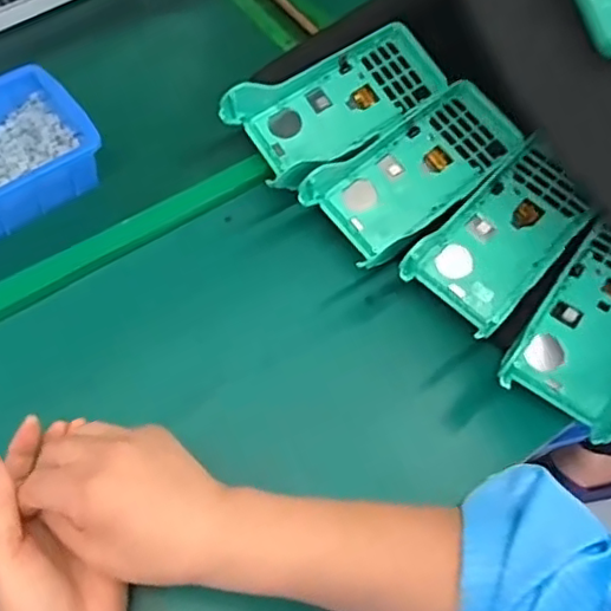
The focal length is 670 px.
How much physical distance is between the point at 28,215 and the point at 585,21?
1.352 feet

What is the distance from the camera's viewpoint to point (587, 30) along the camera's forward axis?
47.4cm

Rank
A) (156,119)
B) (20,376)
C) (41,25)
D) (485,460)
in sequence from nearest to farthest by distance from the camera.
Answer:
1. (20,376)
2. (485,460)
3. (41,25)
4. (156,119)

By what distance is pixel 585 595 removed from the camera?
13.00 inches

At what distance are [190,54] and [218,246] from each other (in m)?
0.263

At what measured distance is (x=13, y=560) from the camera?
0.337 m

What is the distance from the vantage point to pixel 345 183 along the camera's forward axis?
53.1 cm

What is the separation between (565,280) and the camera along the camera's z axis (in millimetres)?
508

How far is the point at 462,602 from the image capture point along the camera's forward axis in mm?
339

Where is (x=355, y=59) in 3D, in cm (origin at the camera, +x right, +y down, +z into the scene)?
(3.9, -19.9, 54.8)

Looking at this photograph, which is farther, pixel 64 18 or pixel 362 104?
pixel 64 18

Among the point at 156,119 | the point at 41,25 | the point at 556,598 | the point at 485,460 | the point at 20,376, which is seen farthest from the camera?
the point at 156,119

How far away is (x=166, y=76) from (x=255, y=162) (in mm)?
229

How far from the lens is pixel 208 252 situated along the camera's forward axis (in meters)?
0.539

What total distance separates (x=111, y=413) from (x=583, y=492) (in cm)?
86.5

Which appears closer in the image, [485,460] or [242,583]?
[242,583]

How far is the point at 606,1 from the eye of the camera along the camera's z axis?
1.521ft

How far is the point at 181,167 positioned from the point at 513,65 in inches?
14.95

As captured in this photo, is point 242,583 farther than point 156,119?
No

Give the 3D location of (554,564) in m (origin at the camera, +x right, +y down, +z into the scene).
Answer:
(0.120, 0.125, 0.332)

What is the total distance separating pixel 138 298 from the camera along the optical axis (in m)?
0.525

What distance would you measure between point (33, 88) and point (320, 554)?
0.400 m

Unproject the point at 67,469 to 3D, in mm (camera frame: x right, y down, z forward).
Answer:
(-125, 87, 340)
